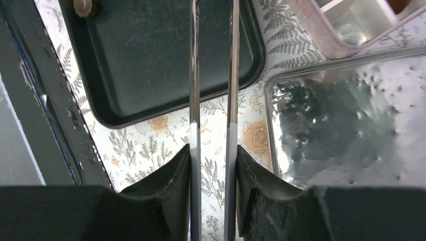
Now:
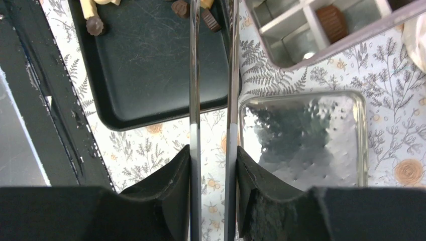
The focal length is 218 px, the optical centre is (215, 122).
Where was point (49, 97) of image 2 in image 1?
[44, 96]
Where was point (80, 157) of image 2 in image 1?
[79, 163]
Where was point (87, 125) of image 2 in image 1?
[84, 125]
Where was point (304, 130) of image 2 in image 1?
[361, 111]
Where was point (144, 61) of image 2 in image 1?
[142, 41]
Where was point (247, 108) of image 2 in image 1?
[275, 87]
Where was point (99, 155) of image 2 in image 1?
[99, 160]
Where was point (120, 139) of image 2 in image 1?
[121, 139]
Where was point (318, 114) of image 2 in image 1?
[382, 85]
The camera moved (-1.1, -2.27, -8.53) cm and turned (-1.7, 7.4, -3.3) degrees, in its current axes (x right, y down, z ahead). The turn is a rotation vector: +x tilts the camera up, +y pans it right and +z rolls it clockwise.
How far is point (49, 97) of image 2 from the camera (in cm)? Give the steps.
Same point in image 1: (44, 96)
Lens distortion: small
Without the rotation = (44, 96) rotated by (1.7, -7.4, 3.3) degrees = (-6, 74)
Disparity in x = -6 - 49 = -55 px
Pixels from centre = -6 - 215 = -221 px
Depth = (focal length · move right - pixels from centre · move ahead) / disparity = (218 · (-1.1) - (-221) · (-8.53)) / (-55) = (-239.8 - 1885.13) / (-55) = -2124.93 / (-55) = 38.6 cm
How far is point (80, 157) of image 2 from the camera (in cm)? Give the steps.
Same point in image 1: (79, 163)
Lens distortion: small
Without the rotation = (79, 163) rotated by (1.7, -7.4, 3.3) degrees = (35, 151)
Disparity in x = 35 - 80 = -45 px
Pixels from centre = 35 - 215 = -180 px
Depth = (focal length · move right - pixels from centre · move ahead) / disparity = (218 · (-1.1) - (-180) · (-8.53)) / (-45) = (-239.8 - 1535.4) / (-45) = -1775.2 / (-45) = 39.4 cm
